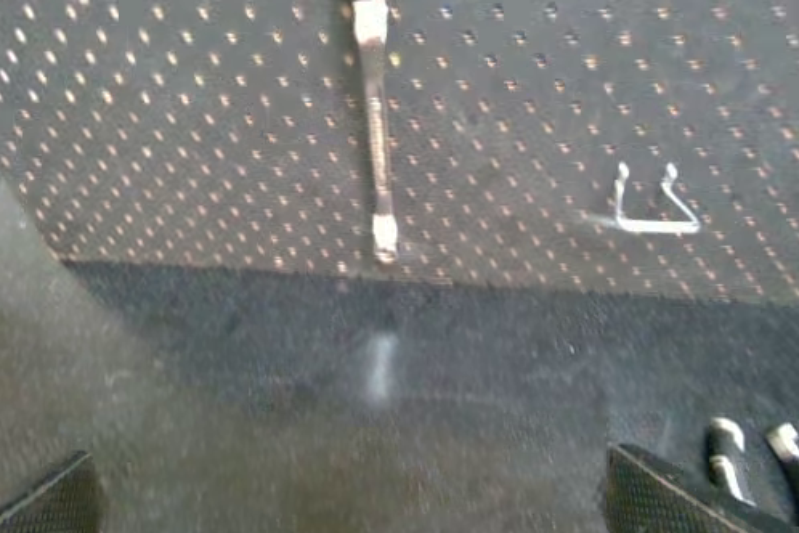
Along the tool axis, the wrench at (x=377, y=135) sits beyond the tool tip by 0.26 m.
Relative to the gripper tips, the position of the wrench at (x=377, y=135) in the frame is higher.
